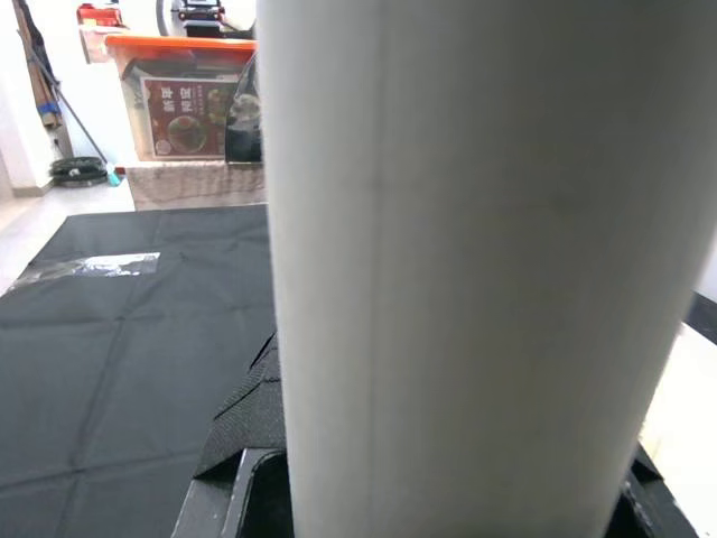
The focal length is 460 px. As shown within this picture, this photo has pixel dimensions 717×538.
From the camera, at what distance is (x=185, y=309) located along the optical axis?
1.666 feet

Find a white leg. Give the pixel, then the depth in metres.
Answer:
(471, 257), 0.045 metres

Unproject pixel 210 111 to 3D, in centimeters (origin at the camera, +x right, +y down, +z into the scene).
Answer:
(-37.1, -37.9, 113.6)

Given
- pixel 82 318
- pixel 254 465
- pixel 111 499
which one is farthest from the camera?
pixel 82 318

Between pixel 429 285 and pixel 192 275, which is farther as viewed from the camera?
pixel 192 275

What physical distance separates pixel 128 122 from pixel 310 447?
127.1 centimetres

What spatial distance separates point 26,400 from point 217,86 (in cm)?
92.3

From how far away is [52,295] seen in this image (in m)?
0.531

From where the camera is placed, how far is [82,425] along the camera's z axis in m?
0.357

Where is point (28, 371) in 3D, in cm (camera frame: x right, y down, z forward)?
(-30.0, 9.9, 41.2)

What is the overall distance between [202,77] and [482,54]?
121.4 centimetres

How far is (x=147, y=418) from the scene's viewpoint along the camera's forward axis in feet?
1.199

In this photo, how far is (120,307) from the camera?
50.9 cm

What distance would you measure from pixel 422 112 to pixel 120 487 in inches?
14.17

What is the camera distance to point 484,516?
0.191ft

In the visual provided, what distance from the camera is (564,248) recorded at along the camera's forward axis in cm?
4.4

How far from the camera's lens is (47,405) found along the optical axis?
0.376 meters

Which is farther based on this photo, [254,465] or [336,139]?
[254,465]
